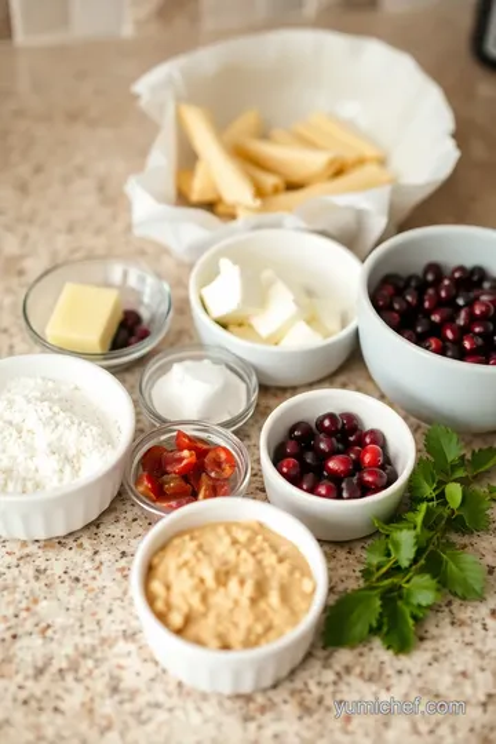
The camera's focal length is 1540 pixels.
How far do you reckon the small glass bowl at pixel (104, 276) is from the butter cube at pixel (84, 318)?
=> 64 millimeters.
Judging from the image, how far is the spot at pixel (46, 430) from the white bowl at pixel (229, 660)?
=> 161 millimeters.
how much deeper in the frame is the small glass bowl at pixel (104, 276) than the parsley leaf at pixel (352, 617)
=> 192 millimeters.
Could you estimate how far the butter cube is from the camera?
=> 860 millimeters.
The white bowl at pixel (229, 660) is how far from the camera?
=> 690 millimeters.
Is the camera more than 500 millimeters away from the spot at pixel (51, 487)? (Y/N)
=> Y.
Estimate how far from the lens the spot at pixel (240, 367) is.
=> 849 millimeters.
